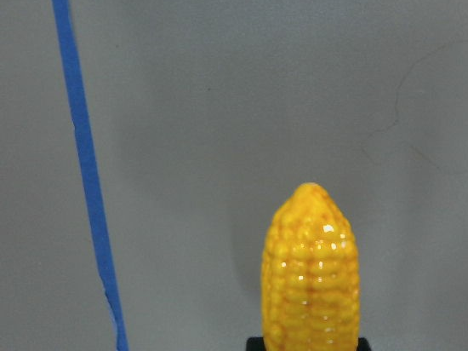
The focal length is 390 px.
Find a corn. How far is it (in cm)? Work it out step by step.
Location: (309, 267)
Endpoints: (262, 267), (357, 267)
Apparent span = 357 - 262 = 95 px
True span ~ 3.5 cm
Depth = focal length * true span / apparent span = 390 * 3.5 / 95 = 14.4 cm
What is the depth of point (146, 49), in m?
0.21
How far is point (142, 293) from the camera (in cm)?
23.2
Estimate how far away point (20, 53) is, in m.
0.22
